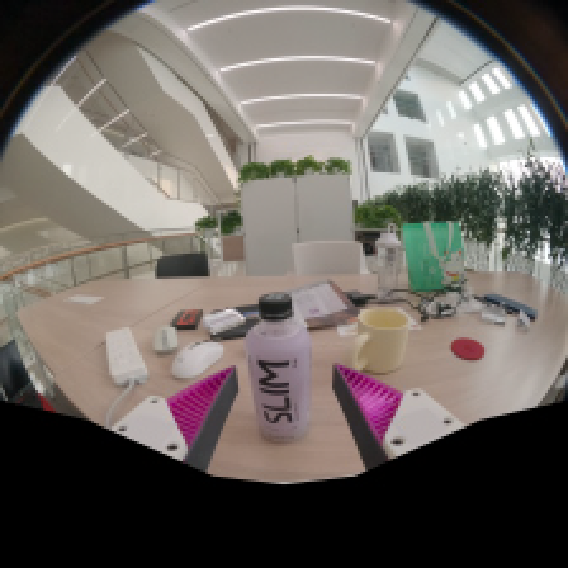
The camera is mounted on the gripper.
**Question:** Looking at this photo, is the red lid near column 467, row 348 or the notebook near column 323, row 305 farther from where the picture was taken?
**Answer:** the notebook

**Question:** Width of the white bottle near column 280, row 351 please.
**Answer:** 5.1 cm

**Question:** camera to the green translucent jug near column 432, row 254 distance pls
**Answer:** 66.9 cm

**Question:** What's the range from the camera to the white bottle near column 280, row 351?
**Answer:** 16.5 cm

